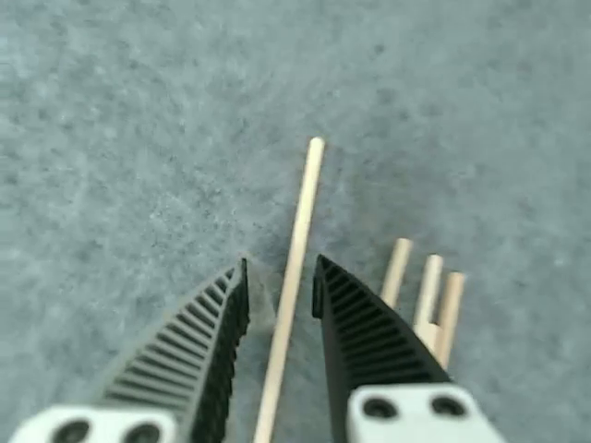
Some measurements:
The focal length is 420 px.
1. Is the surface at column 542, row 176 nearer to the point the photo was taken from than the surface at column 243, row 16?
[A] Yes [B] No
B
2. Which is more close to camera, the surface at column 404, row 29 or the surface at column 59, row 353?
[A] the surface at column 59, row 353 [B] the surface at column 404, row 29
A
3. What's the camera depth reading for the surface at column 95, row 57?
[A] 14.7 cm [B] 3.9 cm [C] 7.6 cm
A
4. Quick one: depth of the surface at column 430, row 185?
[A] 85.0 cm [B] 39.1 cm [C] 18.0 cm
C
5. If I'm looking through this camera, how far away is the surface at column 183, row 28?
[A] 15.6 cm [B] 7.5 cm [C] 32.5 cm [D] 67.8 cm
A
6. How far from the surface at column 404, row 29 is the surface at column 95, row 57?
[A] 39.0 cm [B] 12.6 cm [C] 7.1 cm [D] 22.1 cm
B
